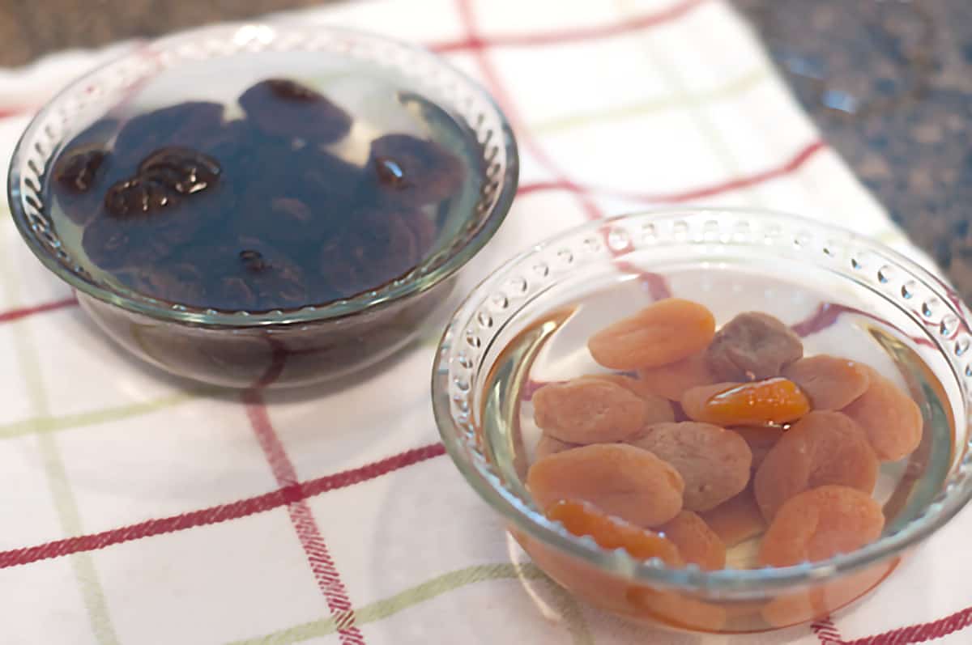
(1) I'd like to know the width of the bowl of prunes @ (x=264, y=199). (Unit: cm) Digits only.
Solution: 15.1
(2) What's the real length of the dried apricot @ (x=611, y=483), longest dimension, in cm? Digits only.
Solution: 3.8
(3) Grasp planning: width of the glass bowl @ (x=264, y=330), in cm? Digits only.
Solution: 14.5
